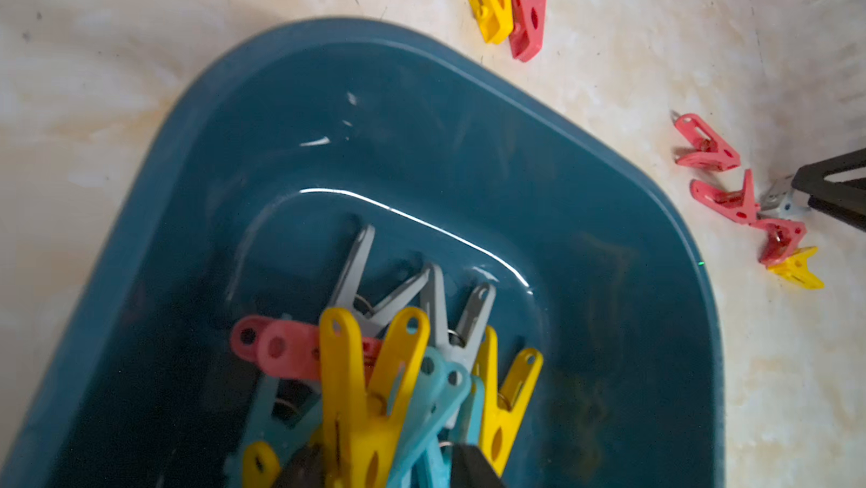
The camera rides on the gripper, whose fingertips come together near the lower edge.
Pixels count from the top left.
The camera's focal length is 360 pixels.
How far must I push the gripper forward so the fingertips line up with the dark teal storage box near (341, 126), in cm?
about 4.8 cm

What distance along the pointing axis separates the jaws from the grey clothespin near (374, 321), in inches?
about 1.6 in

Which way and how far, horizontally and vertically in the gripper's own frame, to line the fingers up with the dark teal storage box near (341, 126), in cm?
1.3 cm to the left / 7.2 cm up

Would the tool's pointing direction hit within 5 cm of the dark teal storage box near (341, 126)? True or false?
false

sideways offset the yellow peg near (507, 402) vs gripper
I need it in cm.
4.9 cm to the right

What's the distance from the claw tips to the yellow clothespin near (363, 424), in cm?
about 1.6 cm

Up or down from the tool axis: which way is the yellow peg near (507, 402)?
down

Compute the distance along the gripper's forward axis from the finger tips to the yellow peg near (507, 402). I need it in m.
about 0.045 m

